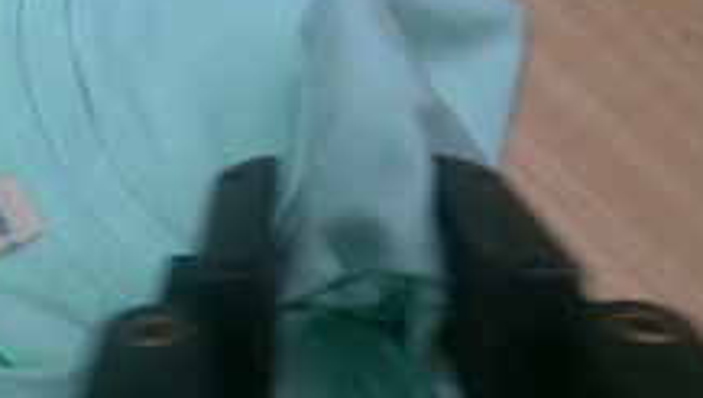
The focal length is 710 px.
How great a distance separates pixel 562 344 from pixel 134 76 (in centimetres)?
11.8

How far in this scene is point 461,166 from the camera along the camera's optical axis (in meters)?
0.101

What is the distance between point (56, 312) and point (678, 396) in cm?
11.4

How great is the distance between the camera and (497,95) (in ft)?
0.587

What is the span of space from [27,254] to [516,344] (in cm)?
10.5

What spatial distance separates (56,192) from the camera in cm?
14.6

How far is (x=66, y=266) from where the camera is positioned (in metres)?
0.141

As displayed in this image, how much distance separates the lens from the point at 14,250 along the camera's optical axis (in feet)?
0.458

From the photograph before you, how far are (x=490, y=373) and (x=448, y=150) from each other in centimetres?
4.1

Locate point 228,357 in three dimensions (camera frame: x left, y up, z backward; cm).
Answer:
(1.4, -1.7, -7.6)

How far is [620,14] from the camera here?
20.0 cm

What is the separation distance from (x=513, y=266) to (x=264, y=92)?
4.00 inches

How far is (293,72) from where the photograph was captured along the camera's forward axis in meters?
0.168

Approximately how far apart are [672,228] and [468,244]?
4.40 inches

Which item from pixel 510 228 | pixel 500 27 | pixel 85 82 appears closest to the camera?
pixel 510 228

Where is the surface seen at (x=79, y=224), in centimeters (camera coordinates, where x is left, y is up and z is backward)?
(5.8, -0.5, -14.4)

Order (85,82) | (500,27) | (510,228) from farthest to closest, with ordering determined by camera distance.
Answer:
(500,27) → (85,82) → (510,228)

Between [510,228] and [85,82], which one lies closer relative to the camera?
[510,228]

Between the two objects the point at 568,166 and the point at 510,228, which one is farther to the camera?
the point at 568,166

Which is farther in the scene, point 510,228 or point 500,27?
point 500,27

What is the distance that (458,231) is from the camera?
3.41 inches

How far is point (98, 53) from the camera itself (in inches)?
6.30

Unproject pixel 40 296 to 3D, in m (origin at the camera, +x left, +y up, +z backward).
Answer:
(0.063, -0.020, -0.137)
